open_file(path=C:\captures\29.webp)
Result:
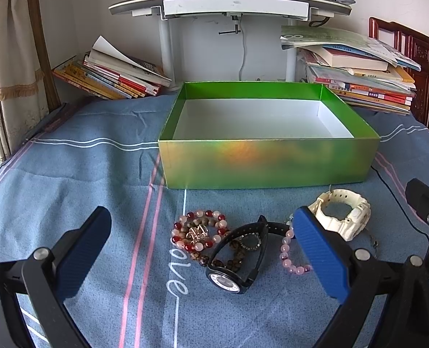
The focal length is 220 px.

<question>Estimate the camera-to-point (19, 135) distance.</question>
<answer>35.1 centimetres.</answer>
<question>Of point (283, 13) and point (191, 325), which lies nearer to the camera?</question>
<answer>Point (191, 325).</answer>
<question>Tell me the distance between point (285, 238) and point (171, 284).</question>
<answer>11.3 centimetres.</answer>
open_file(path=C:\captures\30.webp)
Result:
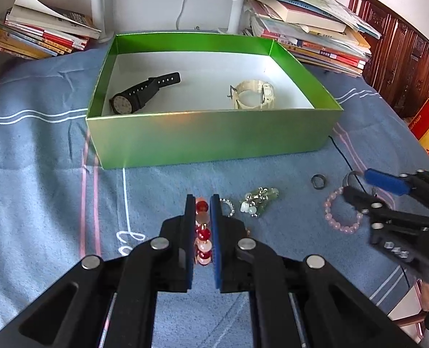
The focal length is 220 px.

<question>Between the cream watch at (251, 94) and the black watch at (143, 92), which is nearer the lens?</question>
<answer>The black watch.</answer>
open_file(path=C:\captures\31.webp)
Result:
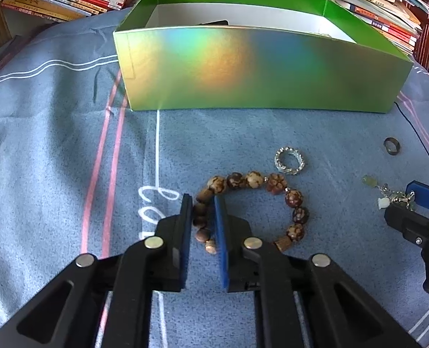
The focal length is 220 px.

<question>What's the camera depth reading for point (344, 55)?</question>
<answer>13.4 centimetres.</answer>
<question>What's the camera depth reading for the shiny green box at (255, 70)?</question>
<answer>14.7 centimetres.</answer>
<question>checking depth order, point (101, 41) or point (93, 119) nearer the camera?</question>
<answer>Point (93, 119).</answer>
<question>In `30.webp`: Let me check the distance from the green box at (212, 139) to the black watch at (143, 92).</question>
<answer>12.1 centimetres.</answer>
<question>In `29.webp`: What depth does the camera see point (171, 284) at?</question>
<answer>18.3 centimetres.</answer>
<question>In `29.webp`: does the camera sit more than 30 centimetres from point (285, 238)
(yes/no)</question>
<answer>No.</answer>
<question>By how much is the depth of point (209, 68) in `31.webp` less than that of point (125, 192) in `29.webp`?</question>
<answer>12.8 centimetres.</answer>
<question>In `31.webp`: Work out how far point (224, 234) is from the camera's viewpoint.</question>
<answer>8.9 centimetres.</answer>
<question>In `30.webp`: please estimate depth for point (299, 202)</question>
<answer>23.3 centimetres.</answer>
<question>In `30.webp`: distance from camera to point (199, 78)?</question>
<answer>33.6 centimetres.</answer>
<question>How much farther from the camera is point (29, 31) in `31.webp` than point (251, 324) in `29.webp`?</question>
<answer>14.2 centimetres.</answer>
